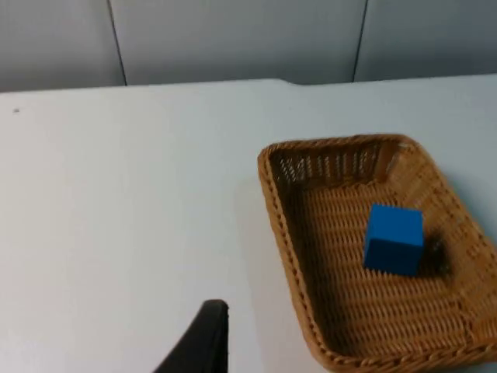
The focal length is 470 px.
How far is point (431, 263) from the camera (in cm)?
50.6
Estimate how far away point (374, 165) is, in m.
0.591
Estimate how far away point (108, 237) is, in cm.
54.0
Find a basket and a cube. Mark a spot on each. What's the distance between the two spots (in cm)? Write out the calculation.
Basket: pixel (273, 210), depth: about 48.9 cm
Cube: pixel (393, 238), depth: about 46.0 cm
Gap in the image plane: about 11.6 cm
Depth gap = 48.9 - 46.0 = 2.9 cm
Total distance = sqrt(gap in the image plane^2 + depth gap^2) = sqrt(11.6^2 + 2.9^2) = 12.0 cm
